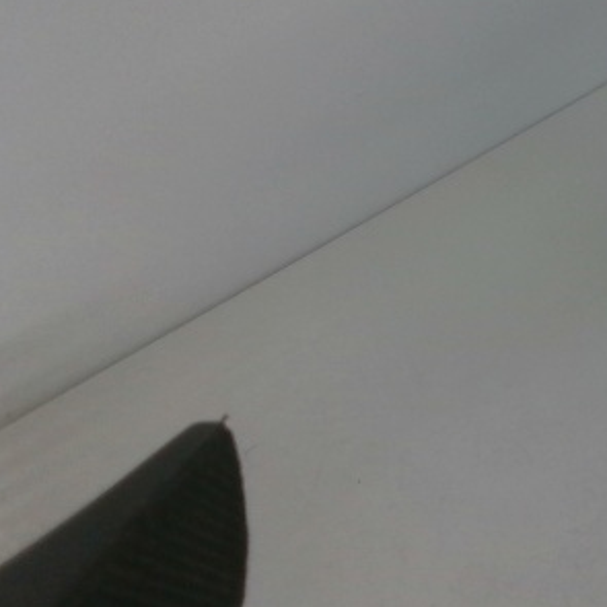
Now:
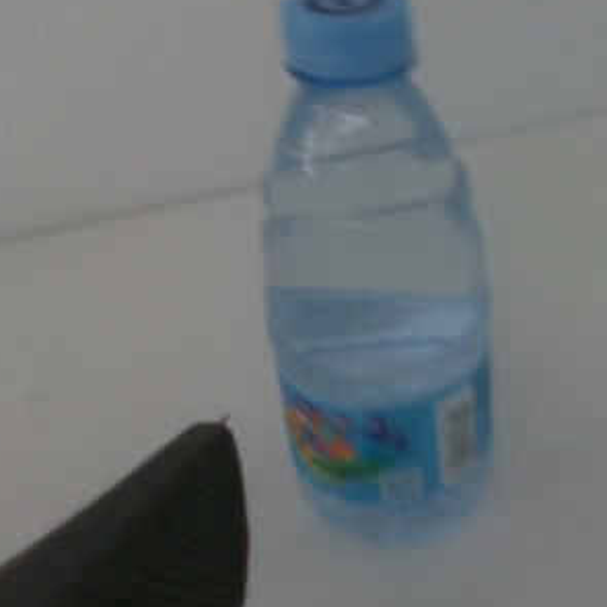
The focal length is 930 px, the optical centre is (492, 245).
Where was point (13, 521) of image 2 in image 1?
[286, 549]
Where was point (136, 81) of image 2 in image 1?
[229, 231]
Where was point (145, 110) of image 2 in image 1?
[237, 244]
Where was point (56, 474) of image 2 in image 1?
[295, 515]
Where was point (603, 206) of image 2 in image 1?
[556, 229]
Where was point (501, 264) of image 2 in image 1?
[500, 298]
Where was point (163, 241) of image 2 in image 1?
[278, 329]
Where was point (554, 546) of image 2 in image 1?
[576, 495]
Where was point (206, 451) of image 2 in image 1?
on the gripper
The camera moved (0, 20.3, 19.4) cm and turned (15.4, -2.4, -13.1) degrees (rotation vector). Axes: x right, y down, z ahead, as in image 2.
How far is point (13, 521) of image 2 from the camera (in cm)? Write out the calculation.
Match in image 1: (286, 549)
Lens distortion: small
With the camera's turn undone = (286, 549) rotated by (-15.4, 2.4, 13.1) degrees = (201, 792)
Parallax in y = 792 - 521 = 271 px
Pixels from centre = 792 - 245 = 547 px
Depth = (focal length · move down - pixels from centre · move ahead) / parallax = (930 · 20.3 - 547 · 19.4) / 271 = (18879 - 10611.8) / 271 = 8267.2 / 271 = 30.5 cm
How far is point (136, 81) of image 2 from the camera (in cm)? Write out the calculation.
Match in image 1: (229, 231)
Lens distortion: small
With the camera's turn undone = (229, 231) rotated by (-15.4, 2.4, 13.1) degrees = (246, 426)
Parallax in y = 426 - 81 = 345 px
Pixels from centre = 426 - 245 = 181 px
Depth = (focal length · move down - pixels from centre · move ahead) / parallax = (930 · 20.3 - 181 · 19.4) / 345 = (18879 - 3511.4) / 345 = 15367.6 / 345 = 44.5 cm
